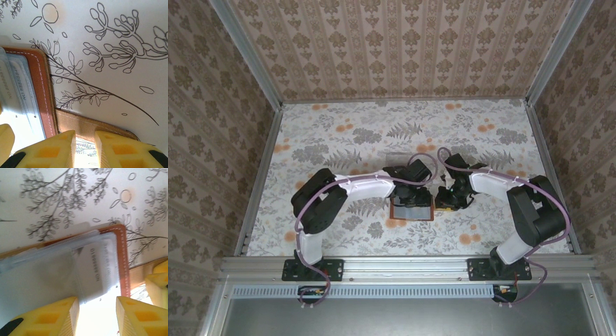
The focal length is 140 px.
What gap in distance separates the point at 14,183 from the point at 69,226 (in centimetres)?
3.5

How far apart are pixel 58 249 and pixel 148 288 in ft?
0.273

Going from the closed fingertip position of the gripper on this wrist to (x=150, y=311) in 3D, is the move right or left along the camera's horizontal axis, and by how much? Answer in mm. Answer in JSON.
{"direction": "right", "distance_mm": 25}

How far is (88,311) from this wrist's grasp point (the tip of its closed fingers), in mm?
12

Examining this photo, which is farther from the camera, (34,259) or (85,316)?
(85,316)

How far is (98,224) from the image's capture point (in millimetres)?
94

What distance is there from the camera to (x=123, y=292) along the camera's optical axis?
4.46 inches

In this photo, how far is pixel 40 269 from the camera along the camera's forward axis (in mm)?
77

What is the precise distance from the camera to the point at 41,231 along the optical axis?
0.083m

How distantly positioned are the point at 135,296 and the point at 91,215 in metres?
0.091

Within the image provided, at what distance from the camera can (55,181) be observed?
7.8 centimetres

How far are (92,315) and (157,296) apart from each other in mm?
49

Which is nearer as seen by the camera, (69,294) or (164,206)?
(69,294)

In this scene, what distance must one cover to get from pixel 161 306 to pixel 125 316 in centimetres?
3.7

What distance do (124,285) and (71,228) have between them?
64 mm

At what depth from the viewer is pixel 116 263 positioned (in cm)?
10.1

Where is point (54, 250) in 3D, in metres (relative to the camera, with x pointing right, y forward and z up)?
(-0.016, 0.078, 0.001)

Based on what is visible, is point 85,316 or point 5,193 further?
point 85,316

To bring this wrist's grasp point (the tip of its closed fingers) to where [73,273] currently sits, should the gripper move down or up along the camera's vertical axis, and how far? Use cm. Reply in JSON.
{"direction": "up", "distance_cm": 2.1}

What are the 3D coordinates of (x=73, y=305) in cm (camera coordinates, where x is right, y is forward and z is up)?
(-0.6, 8.1, -3.2)

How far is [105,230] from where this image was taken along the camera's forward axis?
0.092m

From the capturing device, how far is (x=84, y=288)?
0.303ft

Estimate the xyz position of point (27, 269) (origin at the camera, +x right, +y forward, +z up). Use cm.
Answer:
(-3.0, 7.5, -0.9)

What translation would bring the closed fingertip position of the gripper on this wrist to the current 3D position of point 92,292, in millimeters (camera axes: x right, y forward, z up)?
(-3, 3, 6)

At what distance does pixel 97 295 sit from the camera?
0.098 meters
